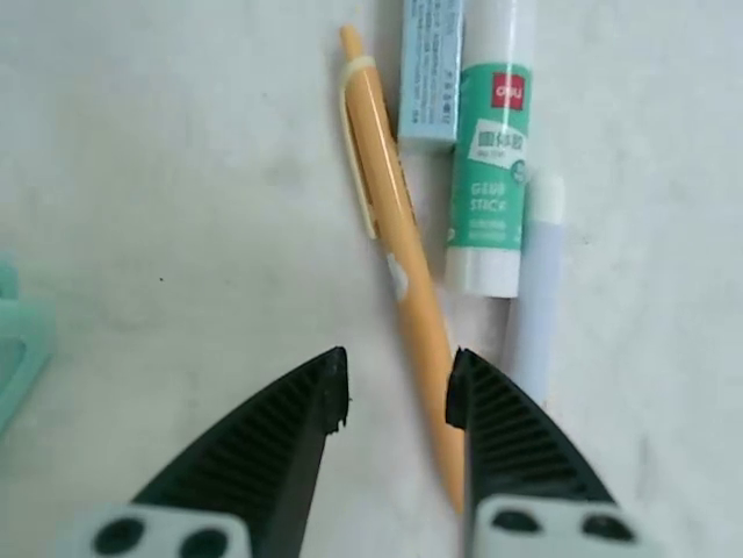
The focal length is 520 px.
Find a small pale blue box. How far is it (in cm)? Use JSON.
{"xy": [430, 70], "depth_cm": 13.4}
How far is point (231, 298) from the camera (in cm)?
15.0
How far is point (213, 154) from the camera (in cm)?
14.8
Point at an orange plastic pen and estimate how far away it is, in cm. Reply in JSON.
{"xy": [396, 222], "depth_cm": 14.2}
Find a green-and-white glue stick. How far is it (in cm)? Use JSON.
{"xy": [489, 176], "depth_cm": 13.2}
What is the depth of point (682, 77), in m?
0.150
